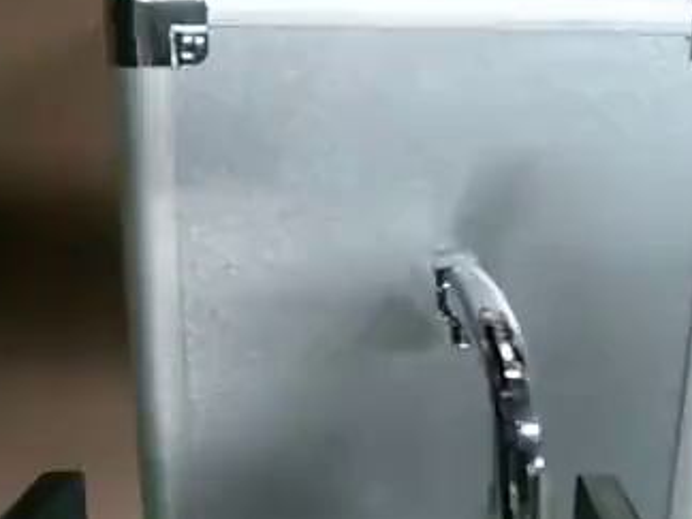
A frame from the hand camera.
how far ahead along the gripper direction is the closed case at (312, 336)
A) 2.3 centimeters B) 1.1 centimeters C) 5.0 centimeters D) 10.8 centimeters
C
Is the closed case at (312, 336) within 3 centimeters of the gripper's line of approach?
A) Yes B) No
A
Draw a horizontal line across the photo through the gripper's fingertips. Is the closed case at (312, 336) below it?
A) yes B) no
B
